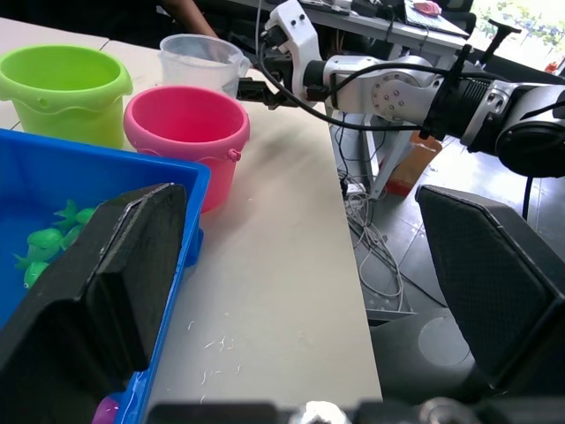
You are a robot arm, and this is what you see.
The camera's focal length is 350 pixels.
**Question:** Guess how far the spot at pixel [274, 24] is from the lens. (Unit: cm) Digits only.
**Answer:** 37.4

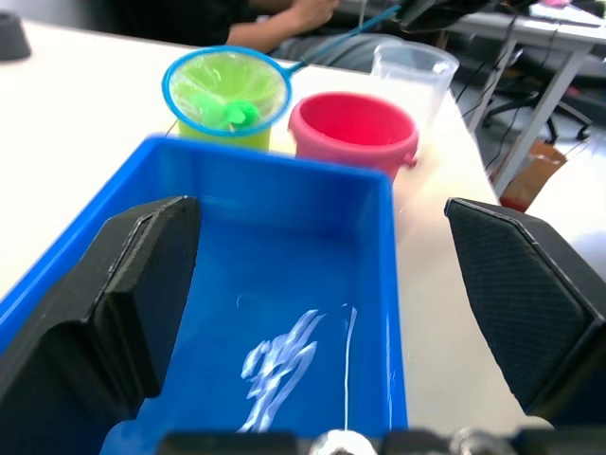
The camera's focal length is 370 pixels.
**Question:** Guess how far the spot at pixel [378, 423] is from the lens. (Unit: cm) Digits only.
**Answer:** 16.4

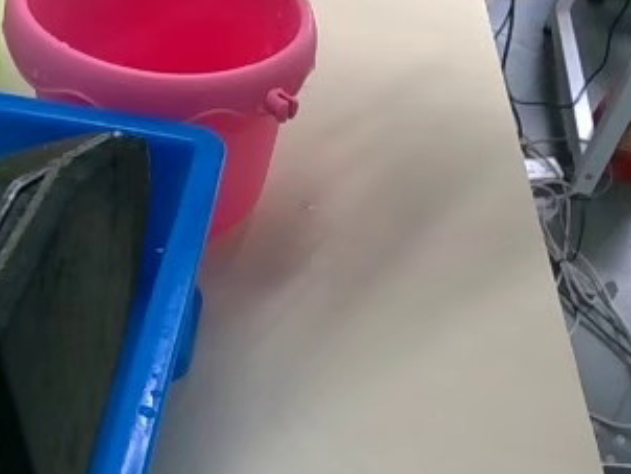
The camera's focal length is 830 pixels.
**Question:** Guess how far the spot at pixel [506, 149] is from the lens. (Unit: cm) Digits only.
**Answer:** 42.7

